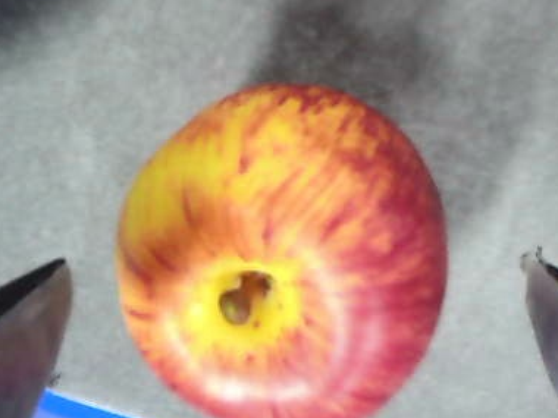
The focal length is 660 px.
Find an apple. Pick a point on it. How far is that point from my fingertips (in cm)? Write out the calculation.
Where the fingertips would meet: pixel (307, 276), depth: about 13.4 cm
Apple: pixel (282, 235), depth: about 11.9 cm
Forward = object depth - fingertip depth = 11.9 - 13.4 = -1.5 cm
Right of the fingertips: about -0.4 cm
Down from the fingertips: about -1.0 cm
Distance = sqrt(forward^2 + right^2 + down^2) = sqrt((-1.5)^2 + (-0.4)^2 + (-1.0)^2) = 1.8 cm
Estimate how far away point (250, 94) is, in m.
0.135
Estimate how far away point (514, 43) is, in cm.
17.4
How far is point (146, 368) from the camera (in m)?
0.212
